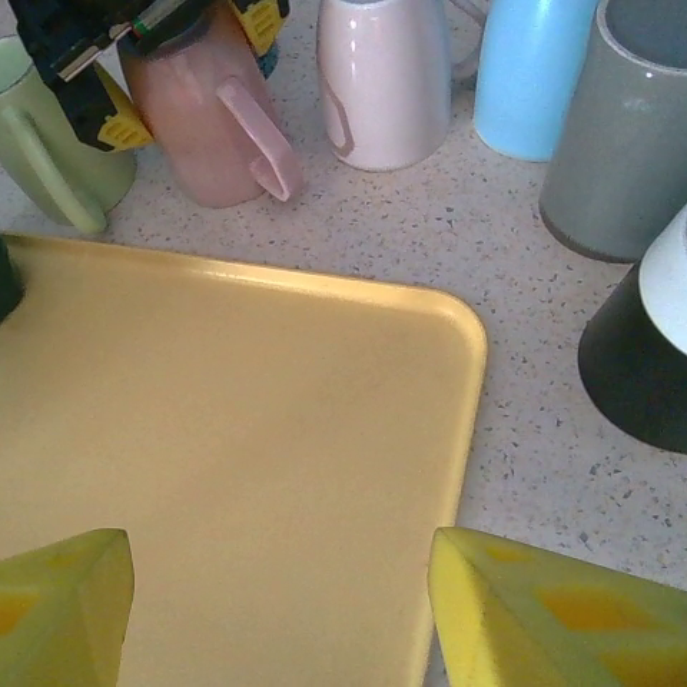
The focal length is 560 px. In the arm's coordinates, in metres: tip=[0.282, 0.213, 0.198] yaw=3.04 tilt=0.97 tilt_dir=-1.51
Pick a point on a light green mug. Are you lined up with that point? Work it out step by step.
Light green mug: pixel (76, 179)
Spot straight below the gripper: (375, 615)
Gap right in the picture ≈ -0.168 m
Gap up in the picture ≈ 0.262 m
Picture right, in the arm's axes = (cos(yaw), sin(yaw)) = (cos(3.04), sin(3.04)) = (-0.995, 0.101)
Picture up, in the arm's axes = (-sin(yaw), cos(yaw)) = (-0.101, -0.995)
Move = gap right × picture right + gap up × picture up = -0.168 × (-0.995, 0.101) + 0.262 × (-0.101, -0.995) = (0.141, -0.278) m
Goal = tip + move = (0.282, 0.213) + (0.141, -0.278) = (0.423, -0.065) m
Length of the move = √(0.141² + (-0.278)²) = 0.312 m
Lined up (within 0.02 m)? 0.312 ≥ 0.02, so no
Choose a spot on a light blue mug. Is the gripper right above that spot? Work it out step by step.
Light blue mug: pixel (534, 42)
Spot straight below the gripper: (375, 615)
Gap right in the picture ≈ 0.109 m
Gap up in the picture ≈ 0.251 m
Picture right, in the arm's axes = (cos(yaw), sin(yaw)) = (cos(3.04), sin(3.04)) = (-0.995, 0.101)
Picture up, in the arm's axes = (-sin(yaw), cos(yaw)) = (-0.101, -0.995)
Move = gap right × picture right + gap up × picture up = 0.109 × (-0.995, 0.101) + 0.251 × (-0.101, -0.995) = (-0.134, -0.239) m
Goal = tip + move = (0.282, 0.213) + (-0.134, -0.239) = (0.148, -0.026) m
Length of the move = √((-0.134)² + (-0.239)²) = 0.274 m
Lined up (within 0.02 m)? 0.274 ≥ 0.02, so no
